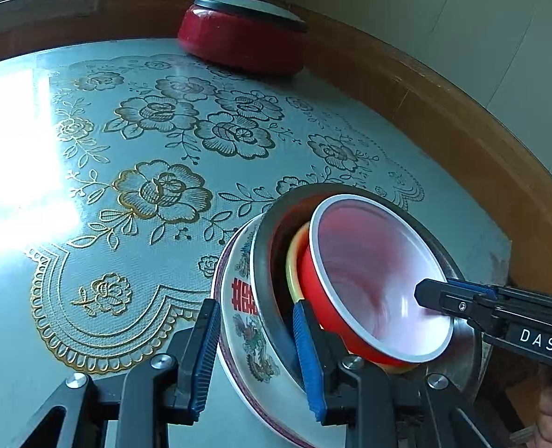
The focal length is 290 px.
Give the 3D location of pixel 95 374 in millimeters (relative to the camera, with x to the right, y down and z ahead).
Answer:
(-111, 95, 135)

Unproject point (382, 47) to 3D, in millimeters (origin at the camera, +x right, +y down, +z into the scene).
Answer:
(554, -891, 1185)

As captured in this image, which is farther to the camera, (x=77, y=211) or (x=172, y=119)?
(x=172, y=119)

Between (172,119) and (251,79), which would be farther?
(251,79)

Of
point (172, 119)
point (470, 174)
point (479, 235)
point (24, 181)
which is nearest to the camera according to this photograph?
point (24, 181)

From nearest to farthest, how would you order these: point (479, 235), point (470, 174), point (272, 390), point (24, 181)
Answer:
1. point (272, 390)
2. point (24, 181)
3. point (479, 235)
4. point (470, 174)

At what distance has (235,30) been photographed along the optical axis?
0.492 m

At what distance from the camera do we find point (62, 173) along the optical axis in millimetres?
235

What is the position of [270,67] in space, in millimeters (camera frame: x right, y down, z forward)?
(-6, -351, 575)

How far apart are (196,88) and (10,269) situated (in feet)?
1.381

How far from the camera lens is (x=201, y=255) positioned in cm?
22.7

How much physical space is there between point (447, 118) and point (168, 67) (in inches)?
46.93

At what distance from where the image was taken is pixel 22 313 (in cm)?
13.6

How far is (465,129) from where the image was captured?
1.044m

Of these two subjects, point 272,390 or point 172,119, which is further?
point 172,119

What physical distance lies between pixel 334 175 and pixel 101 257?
1.049 ft

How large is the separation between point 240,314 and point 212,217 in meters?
0.126

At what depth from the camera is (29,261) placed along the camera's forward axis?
162 mm

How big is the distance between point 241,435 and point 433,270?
16.2 cm

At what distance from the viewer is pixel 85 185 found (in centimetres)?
23.4

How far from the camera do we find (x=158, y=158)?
0.965 ft

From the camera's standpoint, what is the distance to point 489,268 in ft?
1.415

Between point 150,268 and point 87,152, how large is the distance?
6.99 inches
